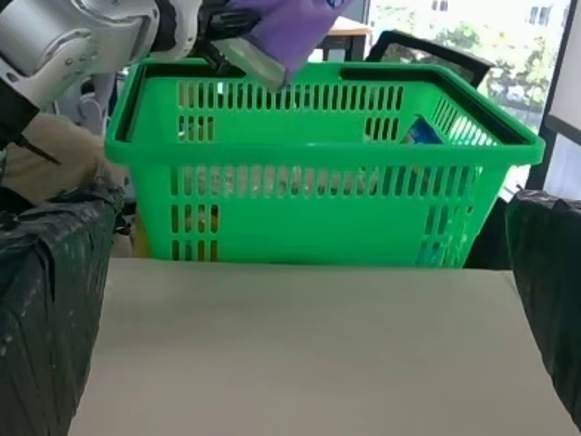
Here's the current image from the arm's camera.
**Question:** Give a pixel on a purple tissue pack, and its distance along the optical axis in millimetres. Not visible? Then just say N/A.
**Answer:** [291, 3], 487 mm

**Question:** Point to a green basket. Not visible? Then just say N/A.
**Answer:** [319, 178]

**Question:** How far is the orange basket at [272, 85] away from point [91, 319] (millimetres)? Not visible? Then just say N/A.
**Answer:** N/A

